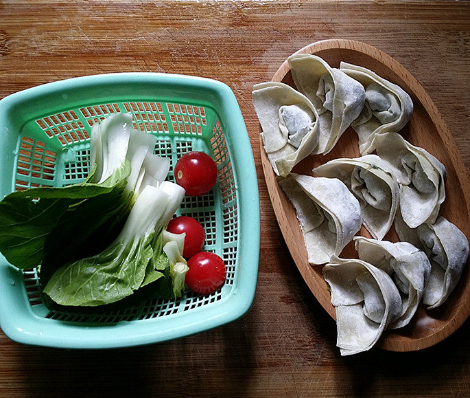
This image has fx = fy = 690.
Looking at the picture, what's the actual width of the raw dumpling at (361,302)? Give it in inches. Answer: Approx. 1.8 in.
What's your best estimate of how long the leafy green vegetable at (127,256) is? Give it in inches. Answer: Approx. 4.1 in.
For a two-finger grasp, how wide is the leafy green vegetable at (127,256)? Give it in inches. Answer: Approx. 2.0 in.
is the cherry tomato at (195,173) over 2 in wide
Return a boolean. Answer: False
